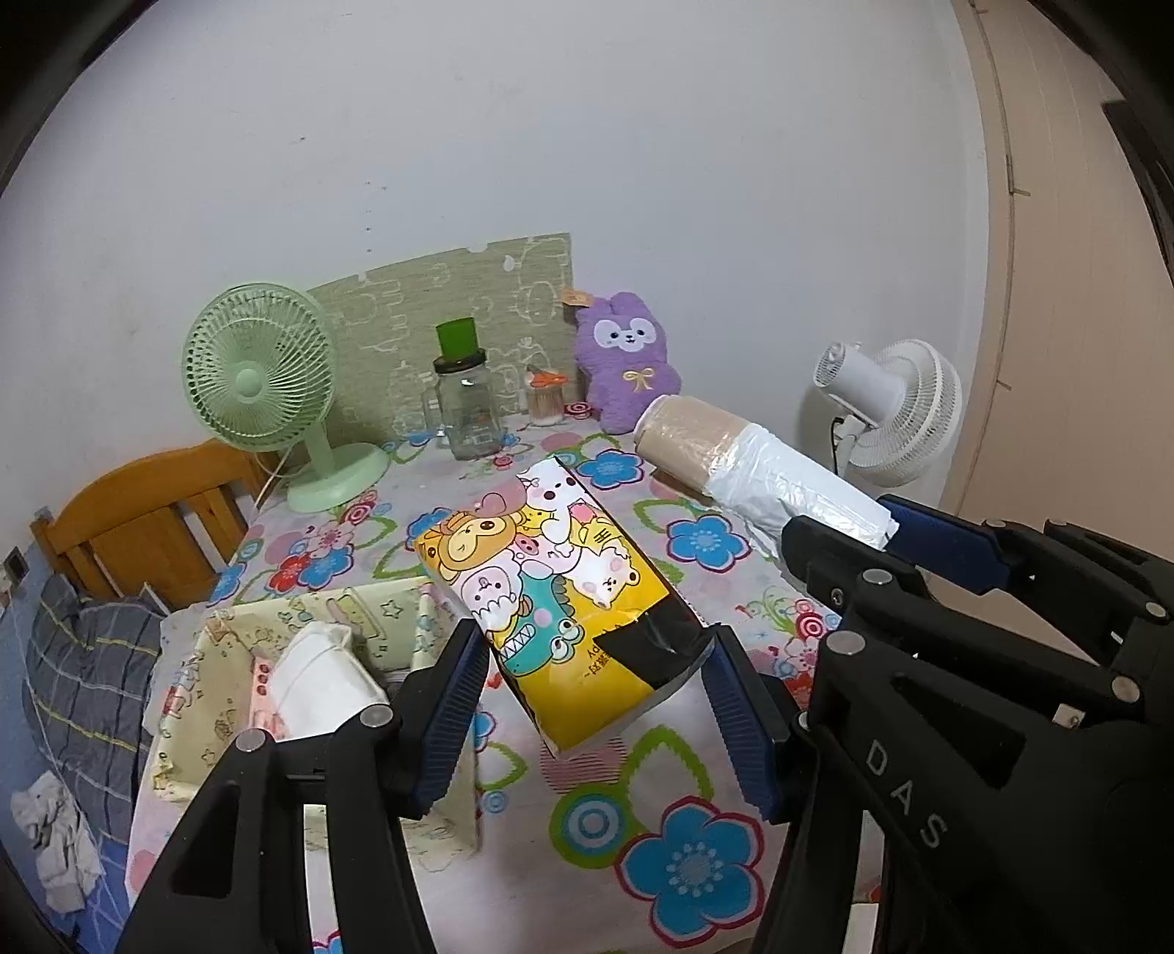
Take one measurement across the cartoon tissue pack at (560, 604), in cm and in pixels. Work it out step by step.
True size ~ 4.5 cm
Edge pixels: (492, 650), (641, 550)
Size in the image = sqrt((641 - 492)**2 + (650 - 550)**2) = 179 px
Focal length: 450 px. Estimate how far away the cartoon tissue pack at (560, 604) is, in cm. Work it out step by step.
Depth = focal length * true size / size in the image = 450 * 4.5 / 179 = 11.3 cm
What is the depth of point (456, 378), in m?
0.54
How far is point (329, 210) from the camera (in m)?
0.47
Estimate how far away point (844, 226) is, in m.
0.64
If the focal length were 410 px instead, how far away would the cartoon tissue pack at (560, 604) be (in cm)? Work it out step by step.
Depth = focal length * true size / size in the image = 410 * 4.5 / 179 = 10.3 cm
